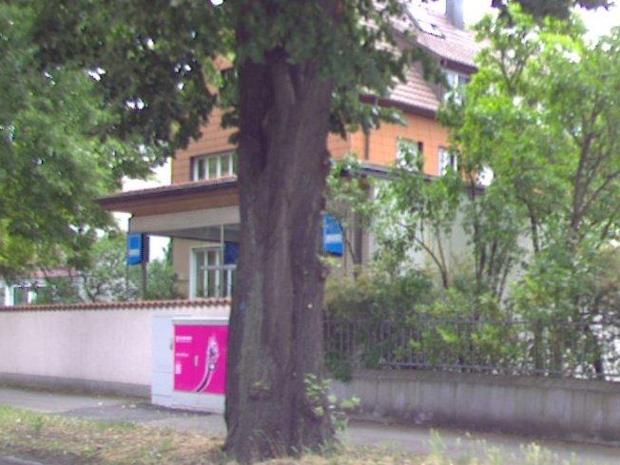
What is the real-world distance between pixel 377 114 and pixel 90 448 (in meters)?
4.71

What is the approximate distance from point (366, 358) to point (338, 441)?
493 centimetres

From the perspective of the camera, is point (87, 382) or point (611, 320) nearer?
point (611, 320)

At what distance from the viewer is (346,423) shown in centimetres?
912

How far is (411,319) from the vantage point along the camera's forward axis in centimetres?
1334

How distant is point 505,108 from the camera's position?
44.2 ft

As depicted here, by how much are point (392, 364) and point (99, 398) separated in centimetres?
747

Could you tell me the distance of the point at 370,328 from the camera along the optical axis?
14.0 m

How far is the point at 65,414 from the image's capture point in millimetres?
16264

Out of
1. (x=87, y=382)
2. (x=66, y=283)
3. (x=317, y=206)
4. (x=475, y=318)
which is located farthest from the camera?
(x=66, y=283)

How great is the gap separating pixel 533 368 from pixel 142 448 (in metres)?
5.14

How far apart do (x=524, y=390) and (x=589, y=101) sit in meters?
3.76

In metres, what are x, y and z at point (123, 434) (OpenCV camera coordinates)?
(-2.35, 2.51, 12.45)

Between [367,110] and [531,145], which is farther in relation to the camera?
[531,145]

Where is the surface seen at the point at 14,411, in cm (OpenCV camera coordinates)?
(-476, 287, 1627)

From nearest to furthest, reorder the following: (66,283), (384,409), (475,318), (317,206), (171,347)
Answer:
(317,206) → (384,409) → (475,318) → (171,347) → (66,283)

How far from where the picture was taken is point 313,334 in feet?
28.9

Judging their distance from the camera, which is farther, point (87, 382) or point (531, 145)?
point (87, 382)

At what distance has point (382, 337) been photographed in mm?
14198

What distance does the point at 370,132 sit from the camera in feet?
34.8

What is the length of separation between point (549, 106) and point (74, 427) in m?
8.59

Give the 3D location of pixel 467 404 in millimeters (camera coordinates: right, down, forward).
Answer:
(2078, 2205, 12276)

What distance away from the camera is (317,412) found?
857 centimetres
